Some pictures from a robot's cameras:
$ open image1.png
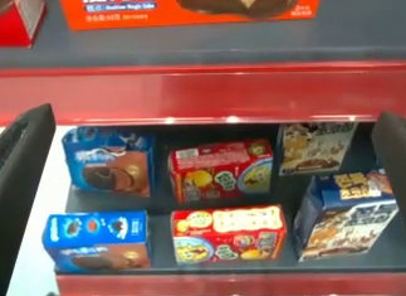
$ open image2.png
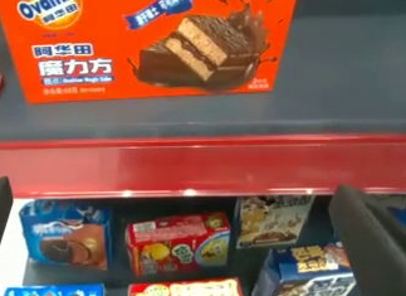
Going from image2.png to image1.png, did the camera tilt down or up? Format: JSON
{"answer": "down"}
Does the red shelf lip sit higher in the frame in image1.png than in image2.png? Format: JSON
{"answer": "yes"}
